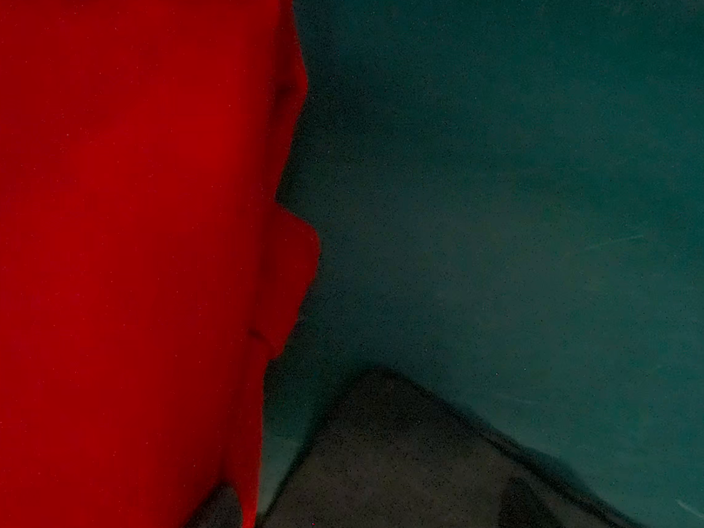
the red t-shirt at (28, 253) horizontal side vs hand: left
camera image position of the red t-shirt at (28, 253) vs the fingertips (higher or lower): higher
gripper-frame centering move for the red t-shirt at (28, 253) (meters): left by 0.07 and up by 0.05
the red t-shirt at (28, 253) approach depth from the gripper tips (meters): 0.01
